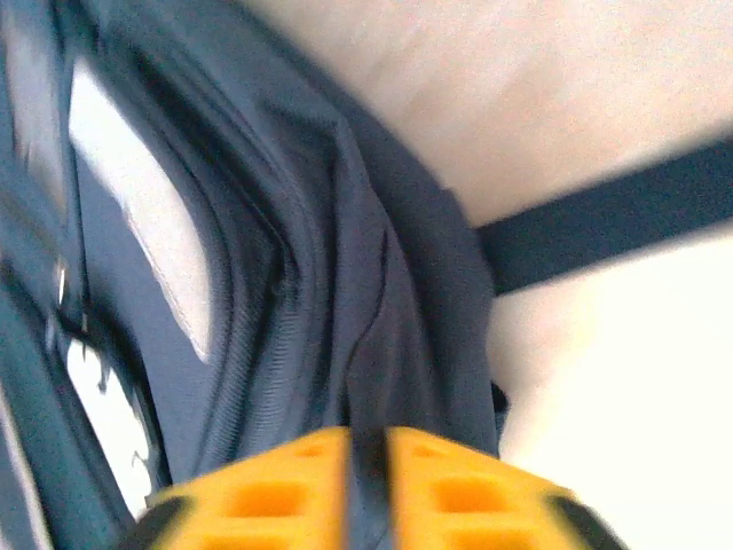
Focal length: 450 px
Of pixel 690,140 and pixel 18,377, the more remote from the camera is pixel 18,377.
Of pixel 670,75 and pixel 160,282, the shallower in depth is pixel 670,75.
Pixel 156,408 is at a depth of 17.7 centimeters.
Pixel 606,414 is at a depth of 13.7 centimeters.
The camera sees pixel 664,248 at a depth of 12.3 centimeters.
